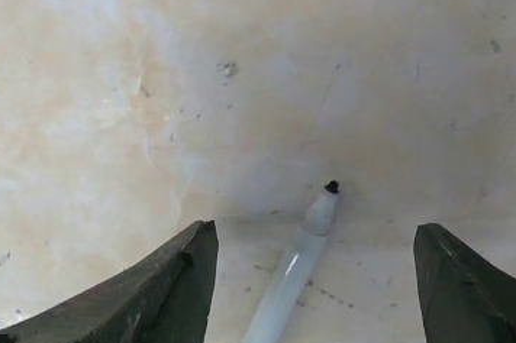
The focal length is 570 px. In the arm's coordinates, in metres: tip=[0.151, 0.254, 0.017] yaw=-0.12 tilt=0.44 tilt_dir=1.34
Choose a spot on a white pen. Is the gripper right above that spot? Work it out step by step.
White pen: at (297, 261)
Spot straight below the gripper: (316, 210)
Gap right in the picture ≈ -0.005 m
Gap up in the picture ≈ -0.018 m
Picture right, in the arm's axes = (cos(yaw), sin(yaw)) = (cos(-0.12), sin(-0.12)) = (0.993, -0.120)
Picture up, in the arm's axes = (-sin(yaw), cos(yaw)) = (0.120, 0.993)
Move = gap right × picture right + gap up × picture up = -0.005 × (0.993, -0.120) + (-0.018) × (0.120, 0.993) = (-0.007, -0.017) m
New position = tip + move = (0.151, 0.254) + (-0.007, -0.017) = (0.144, 0.237) m
Distance to move = √((-0.007)² + (-0.017)²) = 0.018 m
Lined up (within 0.02 m)? 0.018 < 0.02, so yes
